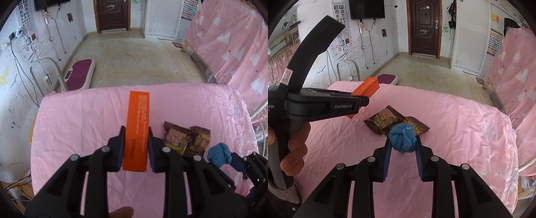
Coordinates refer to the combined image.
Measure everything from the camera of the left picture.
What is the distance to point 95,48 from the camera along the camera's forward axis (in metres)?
1.64

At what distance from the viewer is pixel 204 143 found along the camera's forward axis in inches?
4.91

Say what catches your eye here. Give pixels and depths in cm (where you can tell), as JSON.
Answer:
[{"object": "pink-covered table", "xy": [75, 120], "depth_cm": 15.1}, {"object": "pink-draped bed", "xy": [234, 50]}, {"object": "long orange box", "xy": [137, 124], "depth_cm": 10.4}, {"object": "purple floor scale", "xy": [77, 74], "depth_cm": 108.0}]

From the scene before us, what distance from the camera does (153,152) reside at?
0.08m

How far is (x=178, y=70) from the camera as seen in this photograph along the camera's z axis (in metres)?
1.38

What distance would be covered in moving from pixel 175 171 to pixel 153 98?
13.9 centimetres

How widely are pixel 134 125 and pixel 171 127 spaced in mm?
67

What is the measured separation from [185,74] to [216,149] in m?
1.49

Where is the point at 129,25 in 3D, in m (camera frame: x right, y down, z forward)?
(-0.151, -2.082, 2.090)

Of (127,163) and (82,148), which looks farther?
(82,148)

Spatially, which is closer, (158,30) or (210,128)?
(210,128)

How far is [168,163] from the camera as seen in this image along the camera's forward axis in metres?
0.06

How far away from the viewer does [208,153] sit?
101mm

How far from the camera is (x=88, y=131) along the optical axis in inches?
5.68

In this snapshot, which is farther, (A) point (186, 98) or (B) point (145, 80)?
(B) point (145, 80)

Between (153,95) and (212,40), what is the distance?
1576mm

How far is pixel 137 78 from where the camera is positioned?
4.091 ft

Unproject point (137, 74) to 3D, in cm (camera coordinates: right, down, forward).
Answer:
(2.6, -40.6, 128.5)
